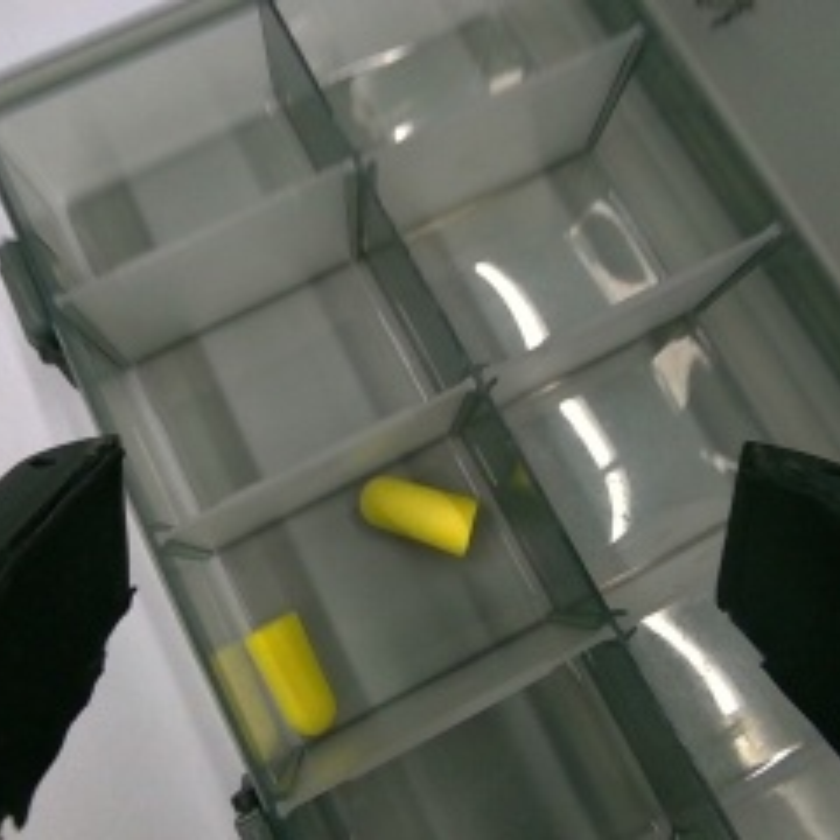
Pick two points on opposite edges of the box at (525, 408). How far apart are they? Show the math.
Real size ≈ 13.2 cm
Edges: (166, 580), (820, 268)
Size in pixels = sqrt((820 - 166)^2 + (580 - 268)^2) = 725 px
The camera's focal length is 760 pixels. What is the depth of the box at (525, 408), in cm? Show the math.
Depth = focal length * real size / size in pixels = 760 * 13.2 / 725 = 13.8 cm
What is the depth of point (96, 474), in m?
0.09
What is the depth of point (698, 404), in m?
0.17
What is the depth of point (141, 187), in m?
0.19
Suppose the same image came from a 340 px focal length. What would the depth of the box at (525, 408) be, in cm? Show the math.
Depth = focal length * real size / size in pixels = 340 * 13.2 / 725 = 6.2 cm
